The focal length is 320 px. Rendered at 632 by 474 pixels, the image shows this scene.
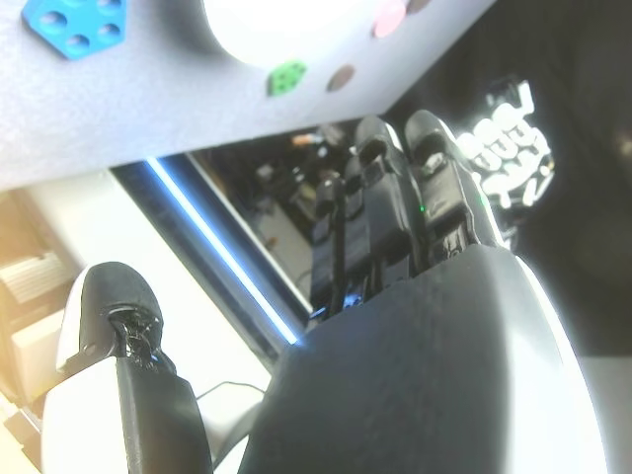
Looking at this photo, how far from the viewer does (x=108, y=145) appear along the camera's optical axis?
28.8cm

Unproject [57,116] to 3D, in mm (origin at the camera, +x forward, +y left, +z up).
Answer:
(226, 199, 97)

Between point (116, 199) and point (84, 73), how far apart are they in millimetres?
385

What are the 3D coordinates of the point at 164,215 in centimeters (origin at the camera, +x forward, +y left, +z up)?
(55.6, 29.7, 6.3)

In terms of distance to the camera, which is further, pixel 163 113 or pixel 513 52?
pixel 513 52

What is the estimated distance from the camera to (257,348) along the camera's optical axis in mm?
571

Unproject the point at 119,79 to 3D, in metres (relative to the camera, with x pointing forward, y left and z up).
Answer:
(0.235, 0.159, 0.127)

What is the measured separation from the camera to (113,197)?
0.54m

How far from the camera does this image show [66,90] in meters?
0.21

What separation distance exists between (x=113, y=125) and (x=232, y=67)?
4.68 inches

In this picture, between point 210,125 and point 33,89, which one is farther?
point 210,125

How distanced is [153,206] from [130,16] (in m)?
0.41

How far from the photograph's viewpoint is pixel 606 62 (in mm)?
589

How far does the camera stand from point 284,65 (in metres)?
0.36

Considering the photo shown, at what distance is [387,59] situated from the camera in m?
0.55

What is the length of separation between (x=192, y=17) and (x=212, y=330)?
1.492 ft

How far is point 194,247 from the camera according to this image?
558 mm

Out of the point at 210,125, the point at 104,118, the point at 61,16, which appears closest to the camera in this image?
the point at 61,16

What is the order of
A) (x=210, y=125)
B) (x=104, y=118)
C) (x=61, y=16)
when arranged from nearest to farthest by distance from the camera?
(x=61, y=16) → (x=104, y=118) → (x=210, y=125)

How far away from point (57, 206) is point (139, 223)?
0.393 feet

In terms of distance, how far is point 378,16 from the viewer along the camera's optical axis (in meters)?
0.40

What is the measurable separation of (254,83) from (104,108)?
157mm

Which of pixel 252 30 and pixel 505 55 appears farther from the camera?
pixel 505 55
